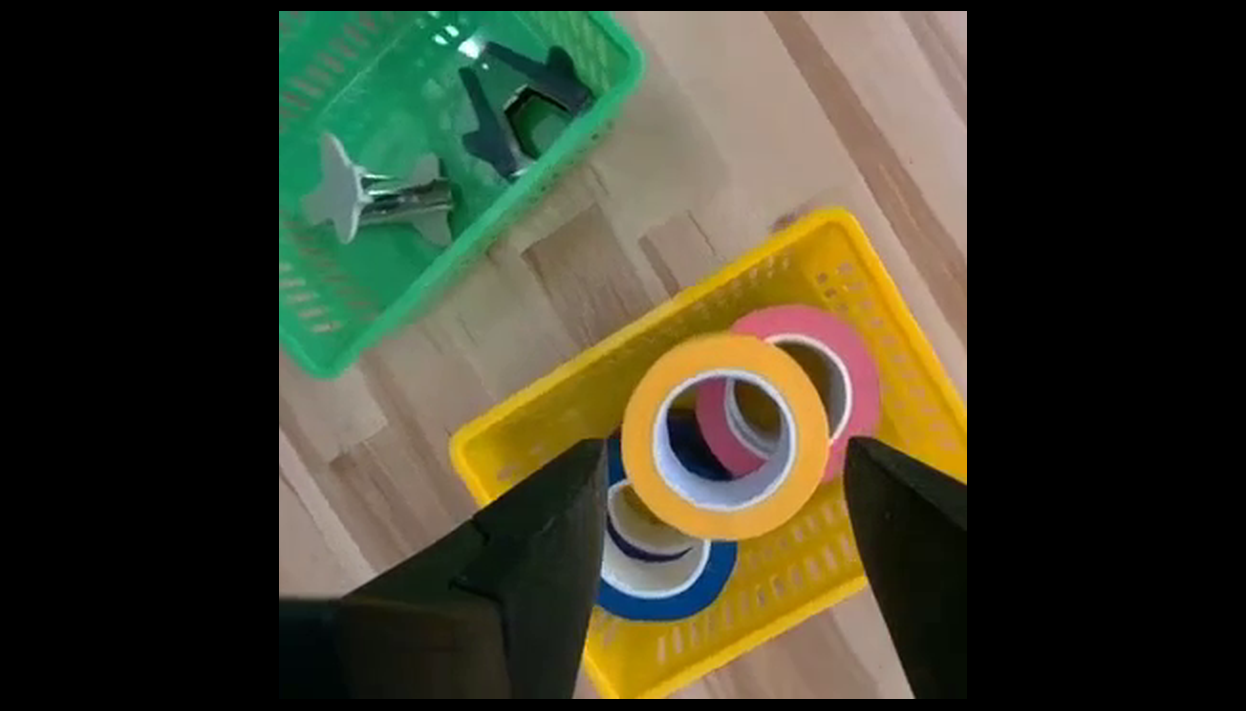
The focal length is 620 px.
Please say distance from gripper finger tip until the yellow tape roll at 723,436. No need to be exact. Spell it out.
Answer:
four inches
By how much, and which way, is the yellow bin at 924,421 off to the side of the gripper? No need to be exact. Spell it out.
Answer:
three inches right
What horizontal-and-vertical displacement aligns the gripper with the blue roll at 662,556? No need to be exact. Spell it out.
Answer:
one inch left / four inches down
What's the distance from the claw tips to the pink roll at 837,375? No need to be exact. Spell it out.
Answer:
four inches
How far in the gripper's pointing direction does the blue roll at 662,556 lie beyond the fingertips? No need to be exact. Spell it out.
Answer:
four inches
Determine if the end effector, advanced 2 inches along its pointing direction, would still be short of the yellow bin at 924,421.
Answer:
yes
